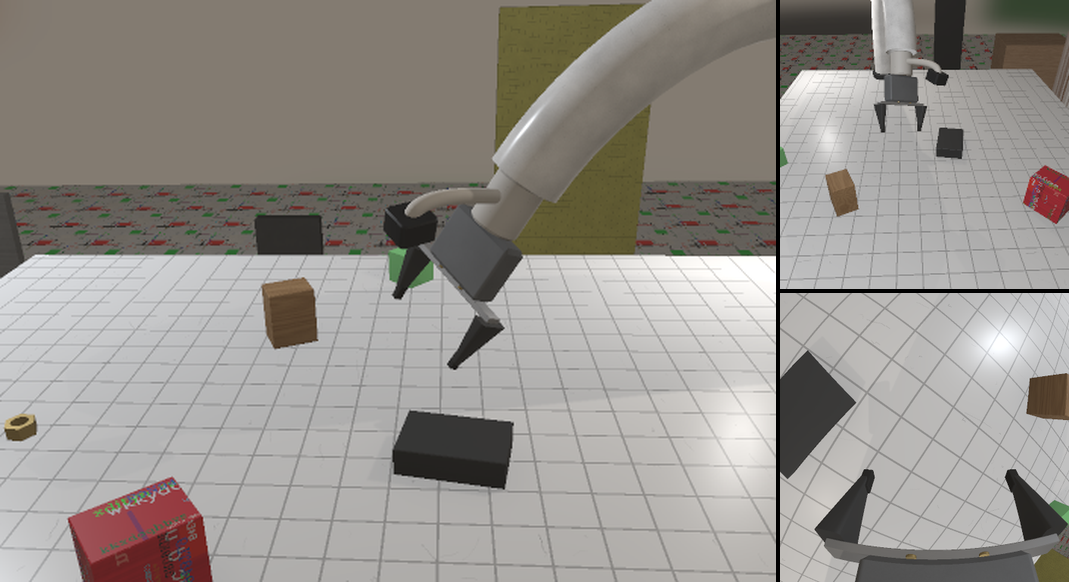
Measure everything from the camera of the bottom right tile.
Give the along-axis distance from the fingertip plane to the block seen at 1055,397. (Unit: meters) 0.094 meters
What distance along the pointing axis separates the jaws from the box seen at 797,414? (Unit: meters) 0.020 meters
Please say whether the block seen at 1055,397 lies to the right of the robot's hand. yes
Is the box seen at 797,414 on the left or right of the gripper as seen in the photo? left
